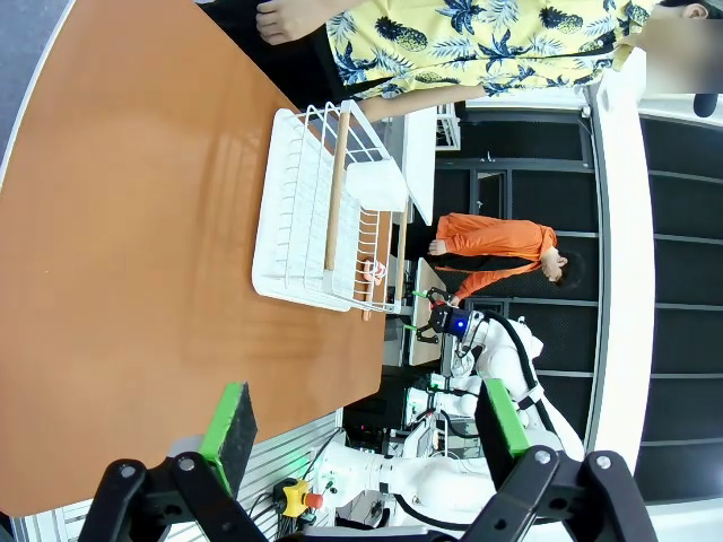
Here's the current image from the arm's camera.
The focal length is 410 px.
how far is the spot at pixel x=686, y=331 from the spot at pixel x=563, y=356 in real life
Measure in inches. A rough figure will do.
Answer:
43 inches
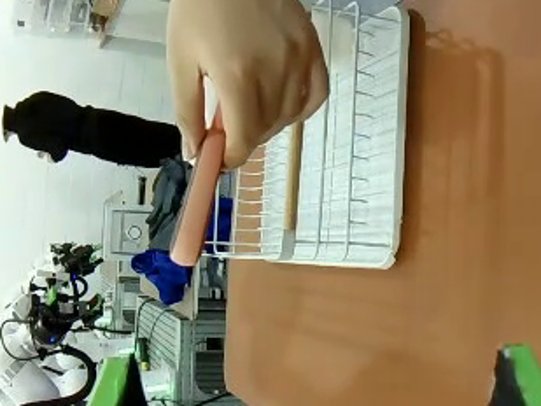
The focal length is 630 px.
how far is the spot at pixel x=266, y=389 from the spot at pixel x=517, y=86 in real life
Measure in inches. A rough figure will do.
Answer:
27 inches
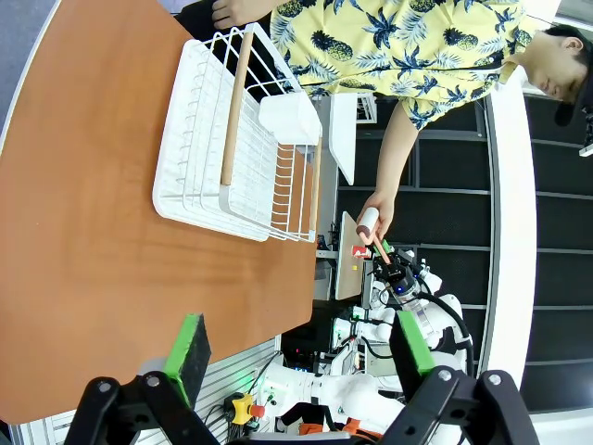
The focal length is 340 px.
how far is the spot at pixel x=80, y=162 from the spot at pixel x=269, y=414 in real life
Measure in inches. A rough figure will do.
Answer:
36 inches
